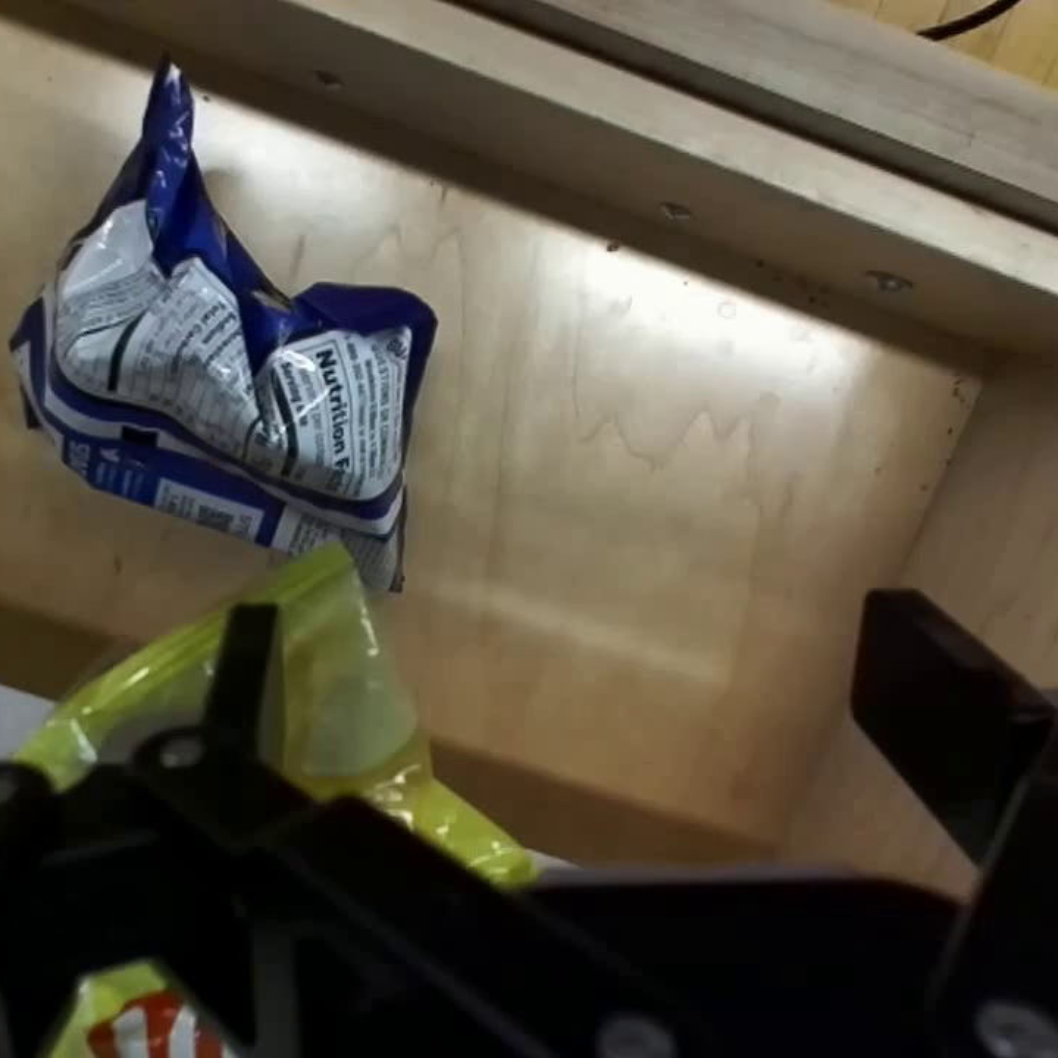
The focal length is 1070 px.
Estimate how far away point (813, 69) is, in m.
0.22
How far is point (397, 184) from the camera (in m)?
0.32
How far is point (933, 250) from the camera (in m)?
0.24
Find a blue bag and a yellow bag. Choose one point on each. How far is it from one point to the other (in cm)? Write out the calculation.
Blue bag: pixel (219, 391), depth ≈ 24.5 cm
Yellow bag: pixel (356, 751), depth ≈ 16.8 cm
Difference in the image plane ≈ 7.3 cm
Depth difference = 24.5 − 16.8 = 7.7 cm
Straight-line distance = √(difference in the image plane² + depth difference²) = √(7.3² + 7.7²) = 10.6 cm
